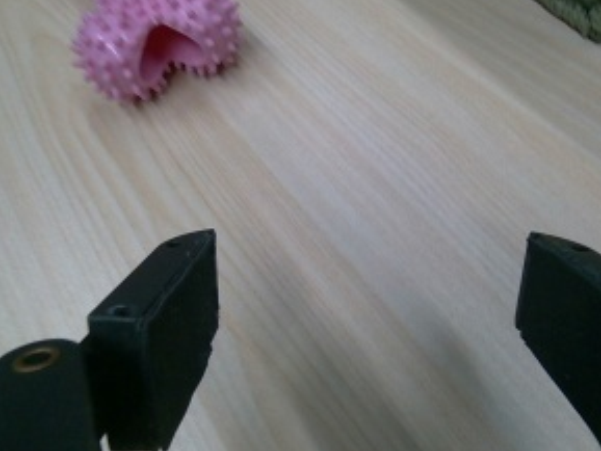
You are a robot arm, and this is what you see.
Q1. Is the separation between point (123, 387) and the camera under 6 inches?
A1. Yes.

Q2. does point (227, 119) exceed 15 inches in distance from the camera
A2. No.

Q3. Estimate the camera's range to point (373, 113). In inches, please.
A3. 6.3 inches.

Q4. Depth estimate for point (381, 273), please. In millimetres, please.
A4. 136 millimetres.

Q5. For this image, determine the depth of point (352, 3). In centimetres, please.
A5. 18.4 centimetres.

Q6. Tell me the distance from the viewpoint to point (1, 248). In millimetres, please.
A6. 152 millimetres.

